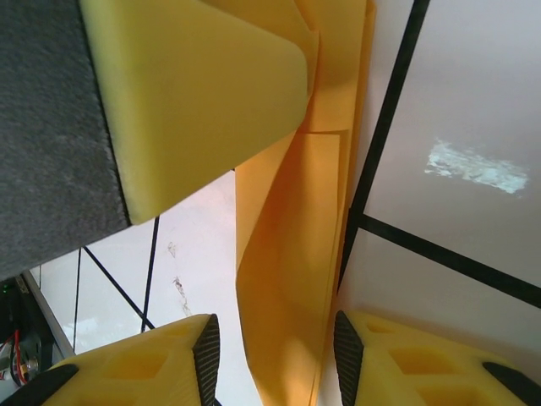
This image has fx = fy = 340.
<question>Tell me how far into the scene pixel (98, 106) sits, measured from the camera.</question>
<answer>From the viewpoint of this photo, pixel (98, 106) is 44 mm away.</answer>
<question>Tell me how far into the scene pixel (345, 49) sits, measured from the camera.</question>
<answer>From the viewpoint of this photo, pixel (345, 49) is 85 mm away.</answer>
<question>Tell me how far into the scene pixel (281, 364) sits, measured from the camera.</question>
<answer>From the viewpoint of this photo, pixel (281, 364) is 108 mm away.</answer>
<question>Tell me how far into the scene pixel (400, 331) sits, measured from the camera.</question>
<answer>From the viewpoint of this photo, pixel (400, 331) is 75 mm away.</answer>
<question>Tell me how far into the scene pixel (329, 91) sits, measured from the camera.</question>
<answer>From the viewpoint of this photo, pixel (329, 91) is 88 mm away.</answer>
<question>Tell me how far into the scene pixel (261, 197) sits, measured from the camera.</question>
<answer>From the viewpoint of this photo, pixel (261, 197) is 101 mm away.</answer>
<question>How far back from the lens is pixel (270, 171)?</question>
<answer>The z-distance from the camera to pixel (270, 171) is 99 mm.</answer>
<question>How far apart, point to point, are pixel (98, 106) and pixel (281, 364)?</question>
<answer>The straight-line distance between pixel (98, 106) and pixel (281, 364) is 94 mm.</answer>
